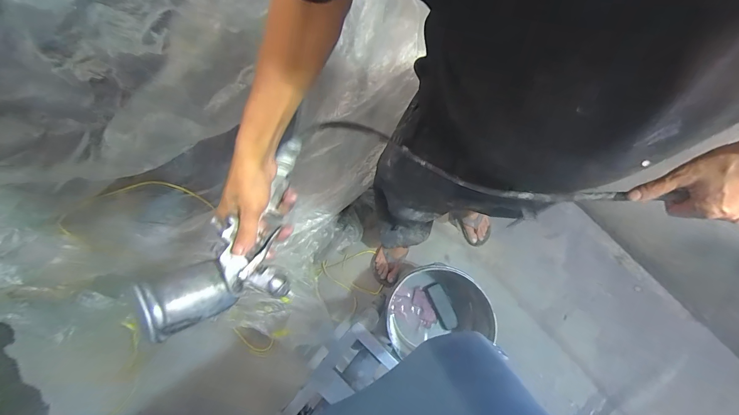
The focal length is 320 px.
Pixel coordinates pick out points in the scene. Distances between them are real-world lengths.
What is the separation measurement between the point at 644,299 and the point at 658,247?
0.851ft

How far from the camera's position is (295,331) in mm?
1063

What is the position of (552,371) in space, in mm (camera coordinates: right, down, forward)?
(666, 597, 1150)

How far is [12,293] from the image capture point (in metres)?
0.78

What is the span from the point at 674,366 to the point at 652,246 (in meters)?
0.49

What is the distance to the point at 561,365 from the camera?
1156 mm

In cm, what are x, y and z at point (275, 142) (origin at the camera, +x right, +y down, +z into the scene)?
(-12.4, -8.5, 41.6)

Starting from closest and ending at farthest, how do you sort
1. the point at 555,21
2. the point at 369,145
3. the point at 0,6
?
the point at 555,21 < the point at 0,6 < the point at 369,145

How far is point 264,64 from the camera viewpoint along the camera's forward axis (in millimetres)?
378

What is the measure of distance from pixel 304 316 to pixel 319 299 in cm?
7.7

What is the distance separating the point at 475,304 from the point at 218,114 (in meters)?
0.94

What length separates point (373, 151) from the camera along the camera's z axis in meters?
1.00

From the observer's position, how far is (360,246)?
47.10 inches

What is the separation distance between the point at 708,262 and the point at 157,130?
160.6 centimetres

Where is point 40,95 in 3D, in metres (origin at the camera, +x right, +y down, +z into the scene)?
(-0.689, -0.234, 0.660)

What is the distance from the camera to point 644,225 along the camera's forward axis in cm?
101.6

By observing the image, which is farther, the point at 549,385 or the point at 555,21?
the point at 549,385

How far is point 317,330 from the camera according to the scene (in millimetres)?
1098

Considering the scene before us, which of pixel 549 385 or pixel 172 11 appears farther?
pixel 549 385

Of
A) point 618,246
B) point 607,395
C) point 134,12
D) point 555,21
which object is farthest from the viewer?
point 618,246

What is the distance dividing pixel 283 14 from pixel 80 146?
63.7cm

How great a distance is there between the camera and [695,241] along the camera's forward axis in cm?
90.9

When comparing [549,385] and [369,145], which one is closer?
[369,145]
